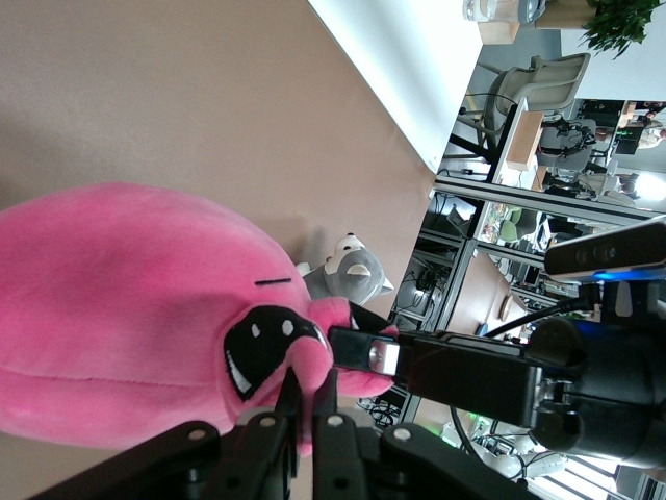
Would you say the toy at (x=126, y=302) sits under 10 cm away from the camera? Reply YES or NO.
NO

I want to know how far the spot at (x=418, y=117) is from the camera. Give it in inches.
39.6

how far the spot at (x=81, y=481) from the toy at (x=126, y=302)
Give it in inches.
3.9

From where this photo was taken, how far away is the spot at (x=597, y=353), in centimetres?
20.0

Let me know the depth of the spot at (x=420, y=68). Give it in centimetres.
95.2

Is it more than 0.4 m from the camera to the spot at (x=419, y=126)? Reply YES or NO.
YES

